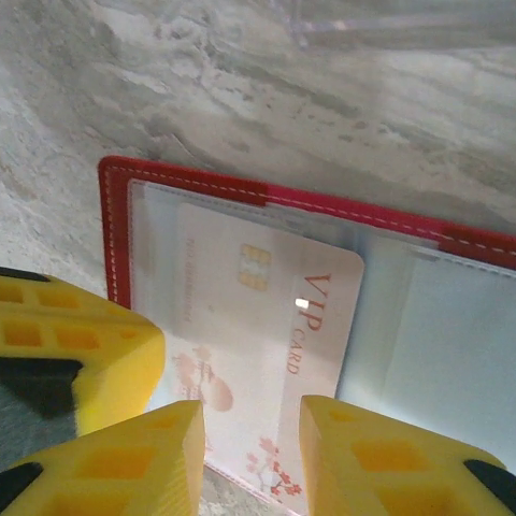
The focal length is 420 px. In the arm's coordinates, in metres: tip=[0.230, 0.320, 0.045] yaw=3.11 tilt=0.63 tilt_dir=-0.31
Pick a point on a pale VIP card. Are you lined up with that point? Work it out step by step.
Pale VIP card: pixel (266, 295)
Spot straight below the gripper: (307, 365)
Error right in the picture ≈ -0.014 m
Error up in the picture ≈ 0.018 m
Picture right, in the arm's axes = (cos(yaw), sin(yaw)) = (cos(3.11), sin(3.11)) = (-1.000, 0.032)
Picture up, in the arm's axes = (-sin(yaw), cos(yaw)) = (-0.032, -1.000)
Move = error right × picture right + error up × picture up = -0.014 × (-1.000, 0.032) + 0.018 × (-0.032, -1.000) = (0.013, -0.018) m
Target = tip + move = (0.230, 0.320) + (0.013, -0.018) = (0.243, 0.302) m
Distance to move = √(0.013² + (-0.018)²) = 0.022 m
Lined up (within 0.02 m)? 0.022 ≥ 0.02, so no
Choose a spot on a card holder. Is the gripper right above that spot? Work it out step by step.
Card holder: pixel (469, 349)
Spot straight below the gripper: (307, 365)
Error right in the picture ≈ 0.038 m
Error up in the picture ≈ 0.017 m
Picture right, in the arm's axes = (cos(yaw), sin(yaw)) = (cos(3.11), sin(3.11)) = (-1.000, 0.032)
Picture up, in the arm's axes = (-sin(yaw), cos(yaw)) = (-0.032, -1.000)
Move = error right × picture right + error up × picture up = 0.038 × (-1.000, 0.032) + 0.017 × (-0.032, -1.000) = (-0.039, -0.016) m
Target = tip + move = (0.230, 0.320) + (-0.039, -0.016) = (0.191, 0.304) m
Distance to move = √((-0.039)² + (-0.016)²) = 0.042 m
Lined up (within 0.02 m)? 0.042 ≥ 0.02, so no
